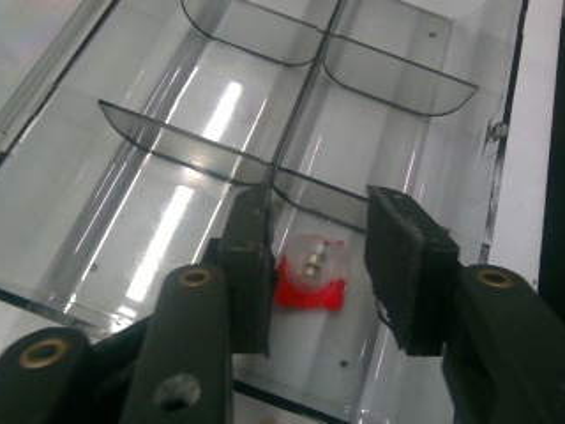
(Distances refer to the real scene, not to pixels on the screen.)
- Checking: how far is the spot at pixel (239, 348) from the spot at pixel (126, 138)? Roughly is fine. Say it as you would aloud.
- Ten centimetres
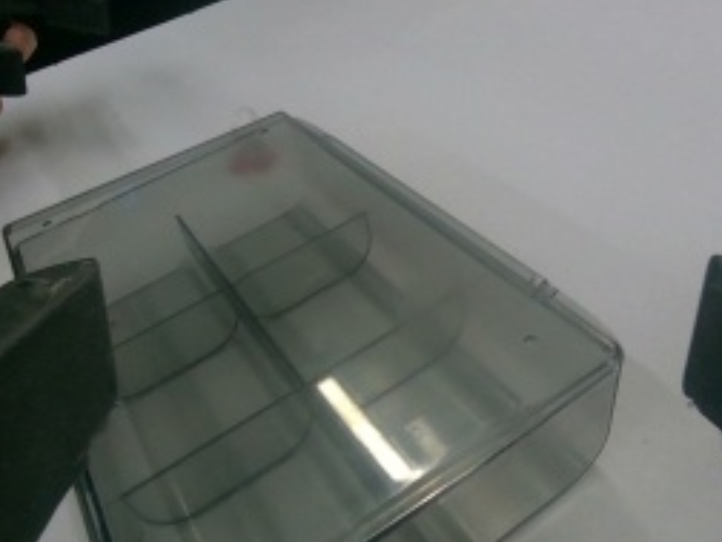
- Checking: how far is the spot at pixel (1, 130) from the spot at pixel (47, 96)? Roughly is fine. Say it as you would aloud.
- Five centimetres
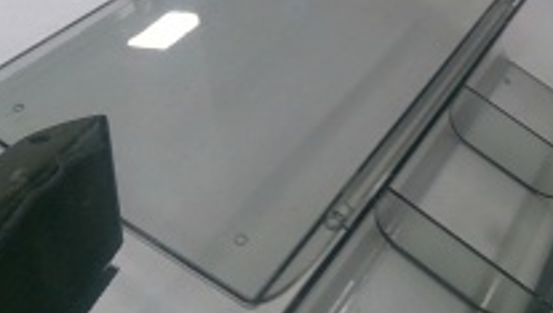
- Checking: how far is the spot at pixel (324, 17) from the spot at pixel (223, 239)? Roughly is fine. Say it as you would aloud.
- Eleven centimetres
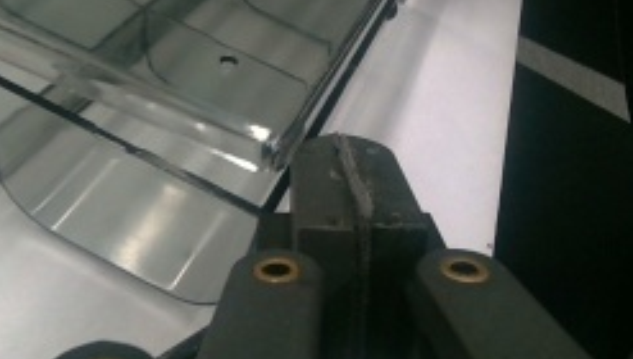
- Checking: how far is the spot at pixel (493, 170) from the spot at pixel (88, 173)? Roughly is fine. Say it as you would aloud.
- Thirteen centimetres
